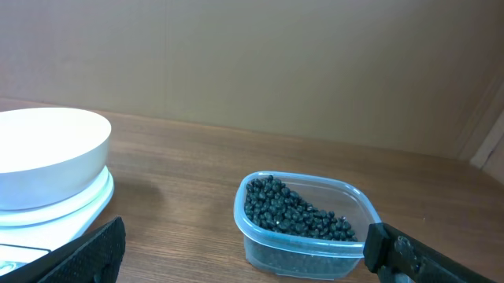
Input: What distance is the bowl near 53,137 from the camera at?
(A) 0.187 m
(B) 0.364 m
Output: (B) 0.364 m
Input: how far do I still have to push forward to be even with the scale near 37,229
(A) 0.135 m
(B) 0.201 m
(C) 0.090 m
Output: (A) 0.135 m
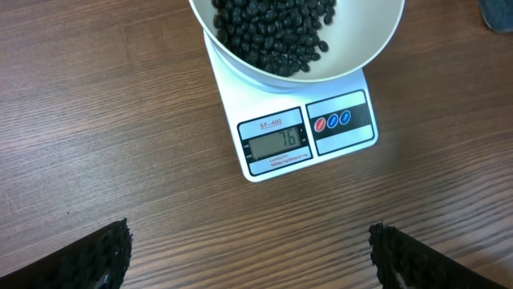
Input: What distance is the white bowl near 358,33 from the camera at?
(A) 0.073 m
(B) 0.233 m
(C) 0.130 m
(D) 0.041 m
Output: (B) 0.233 m
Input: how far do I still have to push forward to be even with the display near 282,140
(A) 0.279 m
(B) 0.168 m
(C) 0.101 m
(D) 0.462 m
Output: (B) 0.168 m
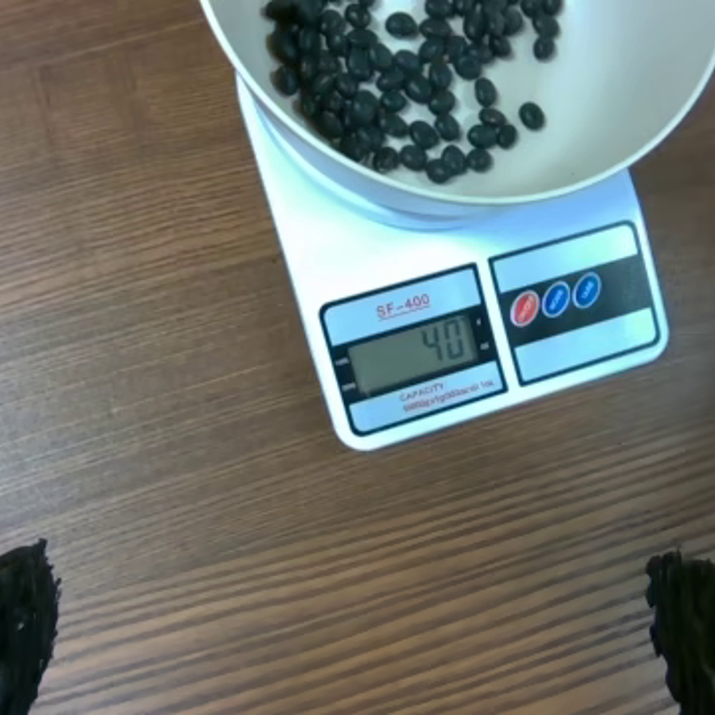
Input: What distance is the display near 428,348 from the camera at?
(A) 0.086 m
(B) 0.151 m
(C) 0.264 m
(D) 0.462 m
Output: (C) 0.264 m
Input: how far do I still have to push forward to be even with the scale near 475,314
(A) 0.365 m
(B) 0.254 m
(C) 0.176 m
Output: (C) 0.176 m
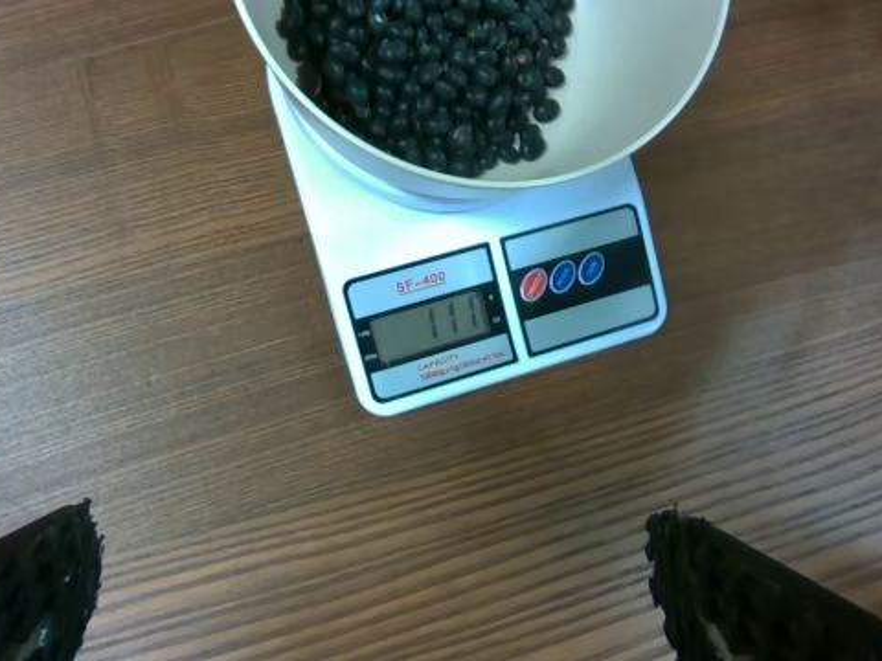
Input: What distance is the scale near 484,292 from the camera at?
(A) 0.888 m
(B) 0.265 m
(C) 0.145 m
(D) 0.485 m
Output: (B) 0.265 m
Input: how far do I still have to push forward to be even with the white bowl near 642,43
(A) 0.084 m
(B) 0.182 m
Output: (B) 0.182 m
